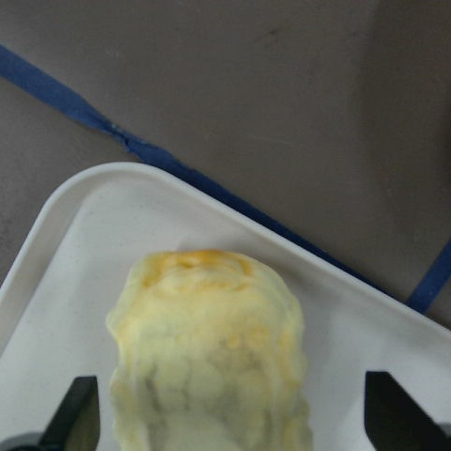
<question>If the tray @ (117, 211) were pushed a little toward the right edge of the frame, would it get farther from the centre?</question>
<answer>No.</answer>
<question>In normalised coordinates running from -1 at the left edge to +1 at the right edge, is the tray @ (117, 211)'s horizontal coordinate negative or positive?</question>
<answer>Negative.</answer>
